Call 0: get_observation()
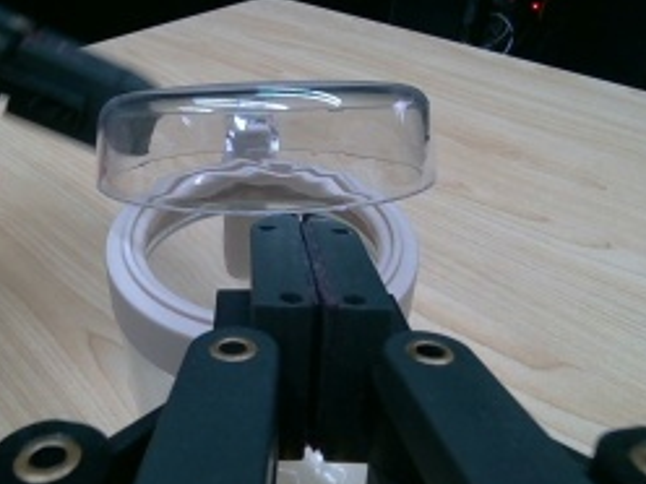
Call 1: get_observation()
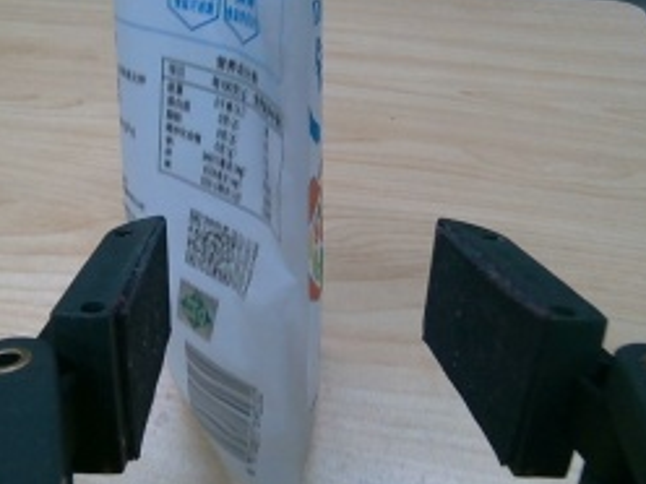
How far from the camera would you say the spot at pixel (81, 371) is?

Roughly 6.9 centimetres.

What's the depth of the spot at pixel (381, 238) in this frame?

Close to 24.6 centimetres.

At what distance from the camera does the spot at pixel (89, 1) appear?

The depth is 44.8 centimetres.

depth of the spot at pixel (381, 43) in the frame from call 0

Close to 54.8 centimetres.

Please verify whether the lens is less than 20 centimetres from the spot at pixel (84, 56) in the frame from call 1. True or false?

false

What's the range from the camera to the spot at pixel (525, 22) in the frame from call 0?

I'd say 179.8 centimetres.

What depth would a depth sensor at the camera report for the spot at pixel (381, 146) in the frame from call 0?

About 11.0 centimetres.

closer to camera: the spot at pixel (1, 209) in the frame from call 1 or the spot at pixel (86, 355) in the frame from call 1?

Looks like the spot at pixel (86, 355) in the frame from call 1.

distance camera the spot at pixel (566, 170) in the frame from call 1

About 28.6 centimetres from the camera.

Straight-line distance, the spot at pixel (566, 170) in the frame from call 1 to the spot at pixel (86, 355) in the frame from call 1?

Roughly 26.6 centimetres.

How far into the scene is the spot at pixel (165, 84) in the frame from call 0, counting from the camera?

44.4 centimetres.

